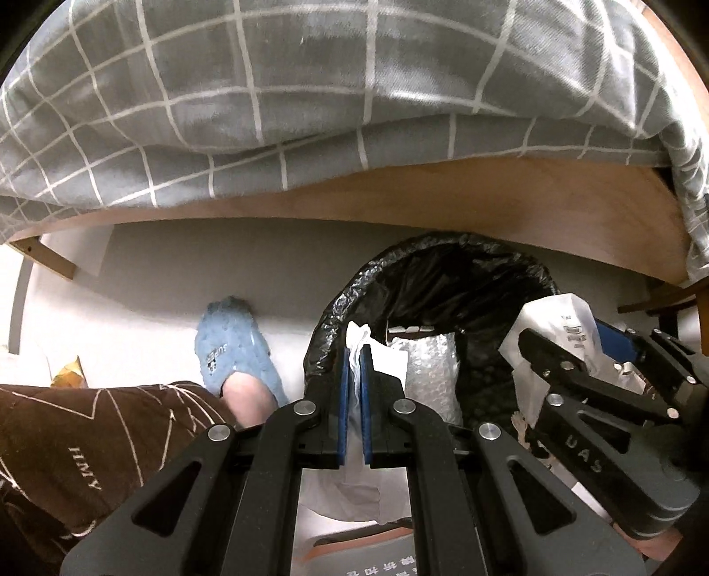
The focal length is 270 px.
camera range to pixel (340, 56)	72mm.
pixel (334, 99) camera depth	91mm.
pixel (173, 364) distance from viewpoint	407mm.
